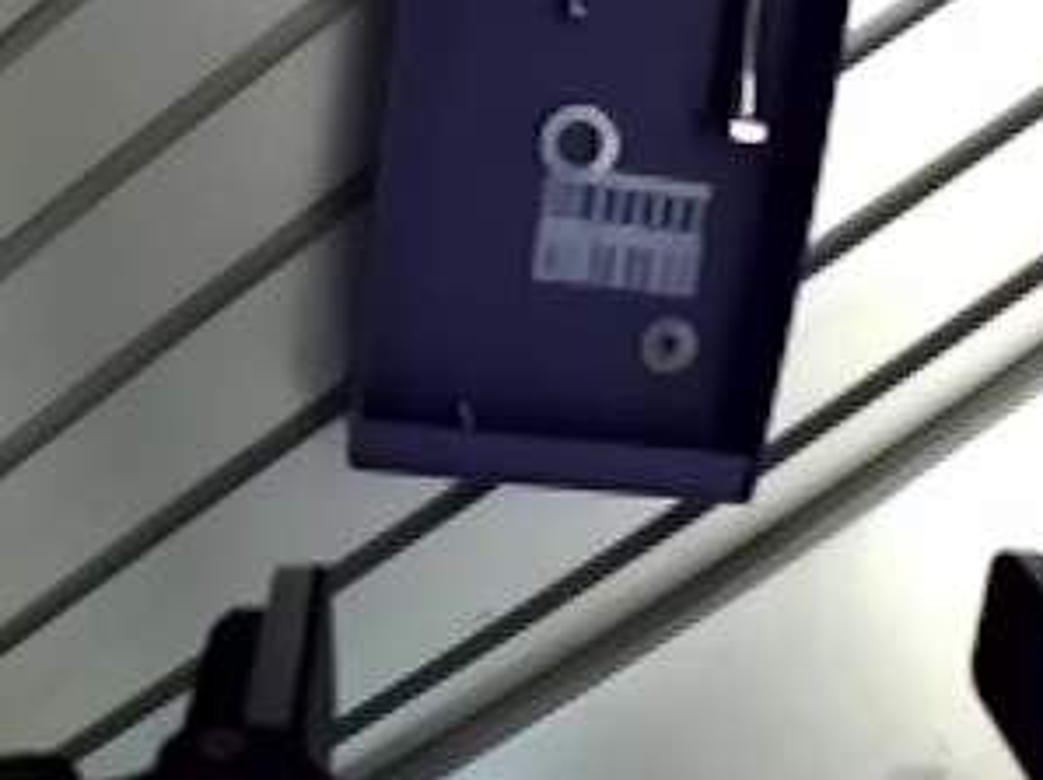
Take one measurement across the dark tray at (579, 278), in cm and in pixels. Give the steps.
Actual span ≈ 12.5 cm
Edge pixels: (391, 108), (818, 159)
Span in pixels = √((818 − 391)² + (159 − 108)²) = 430 px
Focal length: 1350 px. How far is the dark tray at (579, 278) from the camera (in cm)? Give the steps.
Depth = focal length × actual span ÷ span in pixels = 1350 × 12.5 ÷ 430 = 39.2 cm
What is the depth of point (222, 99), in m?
0.39
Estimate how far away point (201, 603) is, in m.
0.45
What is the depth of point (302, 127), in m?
0.39
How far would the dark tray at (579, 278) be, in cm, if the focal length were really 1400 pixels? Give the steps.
Depth = focal length × actual span ÷ span in pixels = 1400 × 12.5 ÷ 430 = 40.7 cm
